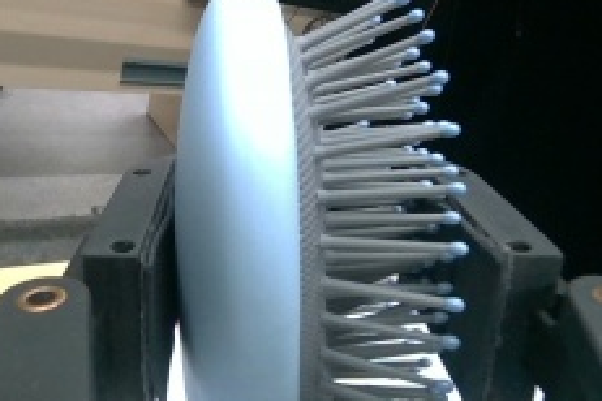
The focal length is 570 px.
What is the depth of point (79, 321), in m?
0.066
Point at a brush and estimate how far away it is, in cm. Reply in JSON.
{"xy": [316, 188], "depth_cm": 8.4}
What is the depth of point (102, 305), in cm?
7.7
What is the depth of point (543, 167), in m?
1.238
